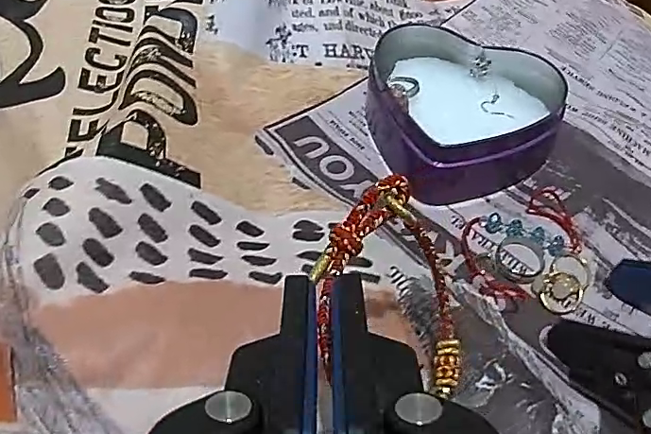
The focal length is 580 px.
**Question:** Would you be wrong to say the newspaper-print cloth at [7, 252] is in neither the centre nor the left of the picture?
**Answer:** Yes

**Question:** With the camera turning leftward, would whatever is at the centre of the current view leave the shot earlier or later than the heart-shaped tin at [443, 171]?
**Answer:** Later

